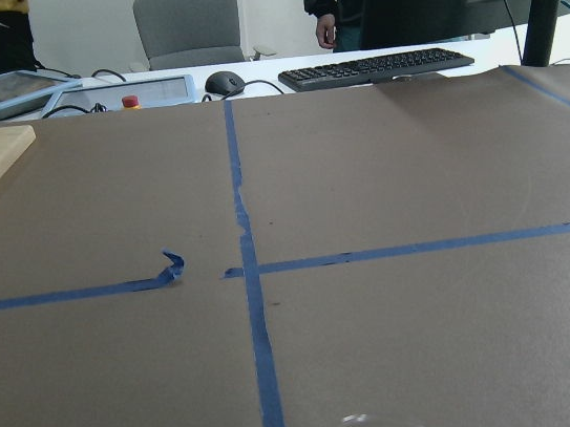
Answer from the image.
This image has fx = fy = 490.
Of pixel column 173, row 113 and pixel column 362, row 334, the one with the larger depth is pixel column 173, row 113.
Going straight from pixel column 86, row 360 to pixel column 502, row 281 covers 24.9 centimetres.
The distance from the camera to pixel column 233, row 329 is 27.7 centimetres.
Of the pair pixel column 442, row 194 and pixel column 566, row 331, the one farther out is pixel column 442, row 194.
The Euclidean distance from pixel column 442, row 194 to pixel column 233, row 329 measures 22.0 centimetres.
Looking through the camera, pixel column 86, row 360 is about 26.3 centimetres away.
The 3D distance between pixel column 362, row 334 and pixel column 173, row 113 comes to 45.0 centimetres.
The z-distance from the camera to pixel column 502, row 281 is 30.2 centimetres.
